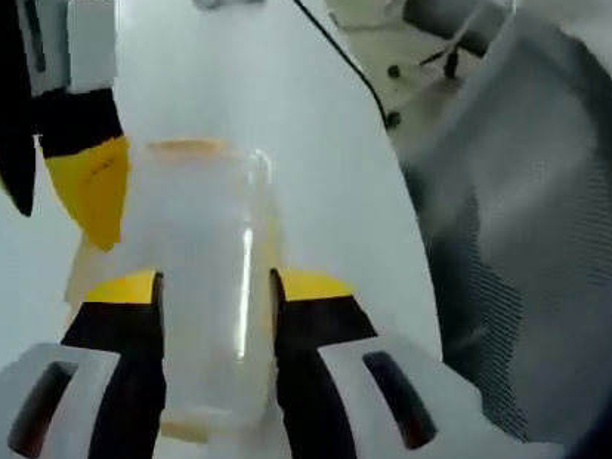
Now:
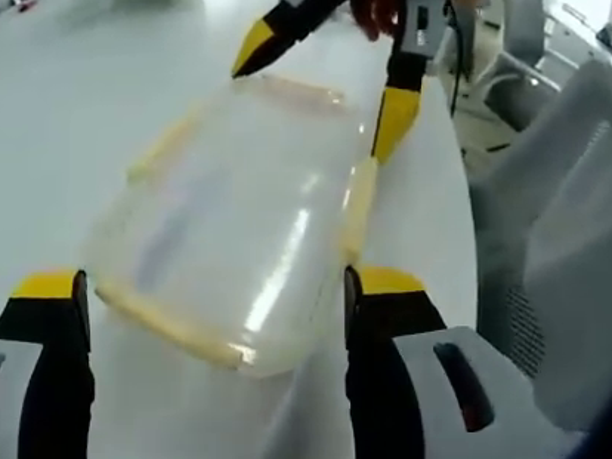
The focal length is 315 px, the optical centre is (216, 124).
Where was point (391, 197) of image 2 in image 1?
[316, 219]
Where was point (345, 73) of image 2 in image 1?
[239, 75]
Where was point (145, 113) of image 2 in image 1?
[56, 203]
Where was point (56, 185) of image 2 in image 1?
[12, 308]
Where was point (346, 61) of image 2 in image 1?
[238, 58]
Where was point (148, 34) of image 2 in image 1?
hidden
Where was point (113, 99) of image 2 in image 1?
hidden
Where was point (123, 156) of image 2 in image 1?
[52, 260]
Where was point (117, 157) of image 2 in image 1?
[48, 263]
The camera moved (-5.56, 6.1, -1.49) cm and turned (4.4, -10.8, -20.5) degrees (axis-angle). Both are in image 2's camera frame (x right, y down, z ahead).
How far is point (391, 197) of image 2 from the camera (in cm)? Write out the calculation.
Same point in image 1: (316, 219)
Lens distortion: too large to triangulate
Depth ≈ 21.9 cm
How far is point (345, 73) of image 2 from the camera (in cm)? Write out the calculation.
Same point in image 1: (239, 75)
Lens distortion: too large to triangulate
Depth ≈ 37.5 cm
